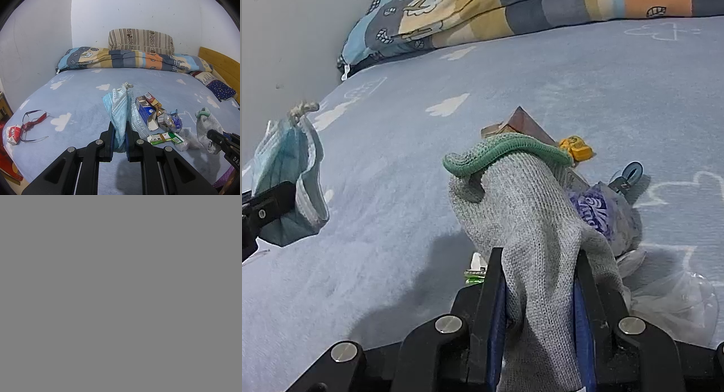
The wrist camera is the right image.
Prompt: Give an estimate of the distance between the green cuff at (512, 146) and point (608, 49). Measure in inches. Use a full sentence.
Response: In the real scene, the green cuff at (512, 146) and point (608, 49) are separated by 22.1 in, point to point.

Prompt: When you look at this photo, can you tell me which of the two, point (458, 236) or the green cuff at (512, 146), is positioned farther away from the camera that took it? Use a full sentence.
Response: In terms of distance to the camera, between point (458, 236) and the green cuff at (512, 146) the larger belongs to point (458, 236).

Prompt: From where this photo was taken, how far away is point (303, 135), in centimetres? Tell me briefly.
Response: Point (303, 135) is at a depth of 21.1 cm.

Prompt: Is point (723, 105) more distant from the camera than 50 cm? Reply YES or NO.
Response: NO

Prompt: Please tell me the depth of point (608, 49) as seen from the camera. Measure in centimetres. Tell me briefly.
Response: The depth of point (608, 49) is 57.5 cm.

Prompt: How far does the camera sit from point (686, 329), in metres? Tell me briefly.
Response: The distance from the camera to point (686, 329) is 0.187 m.

